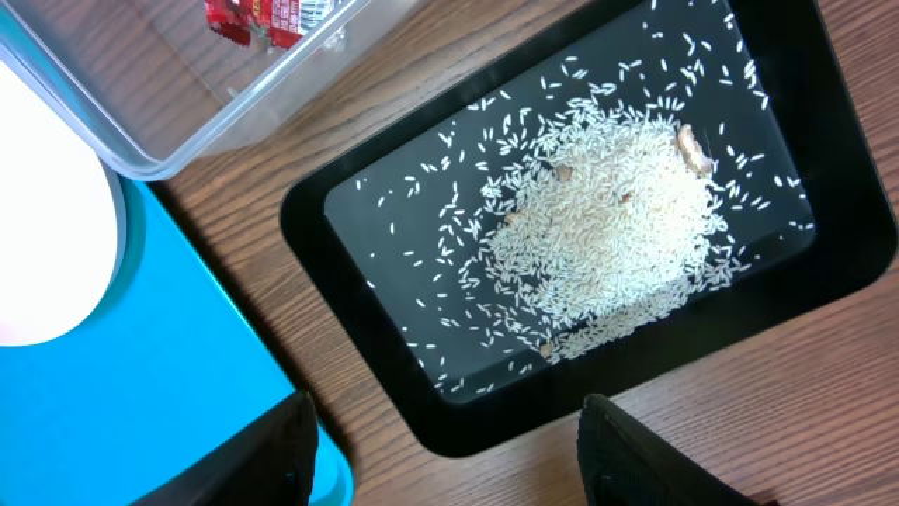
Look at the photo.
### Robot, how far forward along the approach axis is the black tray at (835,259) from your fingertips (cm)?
About 16cm.

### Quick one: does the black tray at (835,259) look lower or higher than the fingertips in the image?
Higher.

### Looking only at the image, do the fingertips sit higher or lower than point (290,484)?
Higher.

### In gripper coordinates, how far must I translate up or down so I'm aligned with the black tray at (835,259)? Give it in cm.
Down 4cm.

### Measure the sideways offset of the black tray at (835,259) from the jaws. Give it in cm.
Right 22cm.

